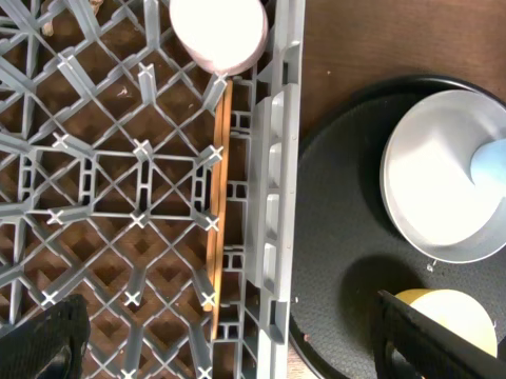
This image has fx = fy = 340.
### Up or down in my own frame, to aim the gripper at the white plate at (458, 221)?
down

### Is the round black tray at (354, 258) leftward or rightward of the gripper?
right

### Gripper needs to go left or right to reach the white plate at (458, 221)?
right

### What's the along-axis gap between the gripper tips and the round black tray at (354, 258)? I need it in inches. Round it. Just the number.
9

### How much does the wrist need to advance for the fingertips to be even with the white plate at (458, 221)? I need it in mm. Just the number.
262

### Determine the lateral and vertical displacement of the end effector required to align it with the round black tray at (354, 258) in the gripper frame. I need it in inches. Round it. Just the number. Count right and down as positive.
[5, 6]

